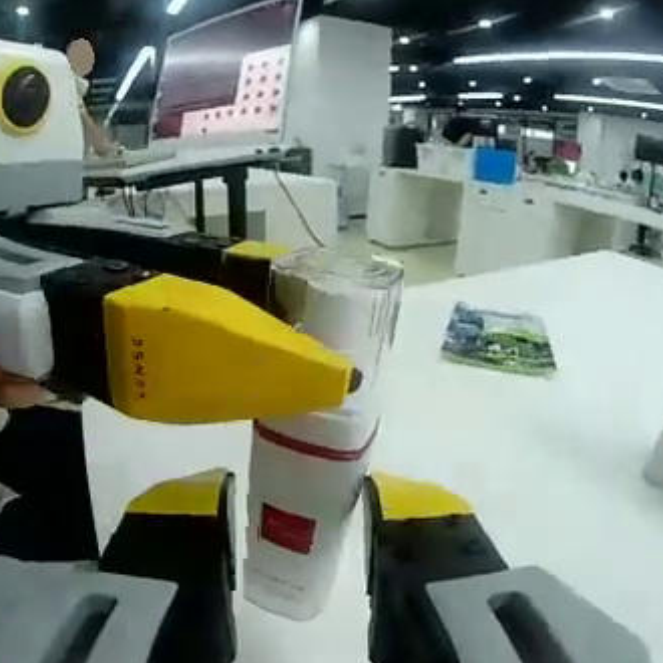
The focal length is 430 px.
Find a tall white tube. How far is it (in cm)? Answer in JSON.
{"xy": [338, 296], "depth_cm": 9.0}
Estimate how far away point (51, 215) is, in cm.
14.2
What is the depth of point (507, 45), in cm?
427.9
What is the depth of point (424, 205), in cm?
357.0
